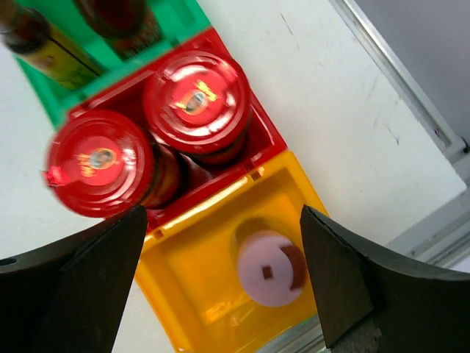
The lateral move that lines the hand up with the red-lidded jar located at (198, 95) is 1.6 cm to the left.
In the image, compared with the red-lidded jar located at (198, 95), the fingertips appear lower.
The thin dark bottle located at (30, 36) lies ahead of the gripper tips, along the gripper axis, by 13.0 cm.
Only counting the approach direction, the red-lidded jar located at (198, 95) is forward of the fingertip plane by 6.8 cm.
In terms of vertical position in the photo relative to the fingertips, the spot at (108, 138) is further up.
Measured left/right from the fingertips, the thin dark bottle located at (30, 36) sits 14.4 cm to the left.
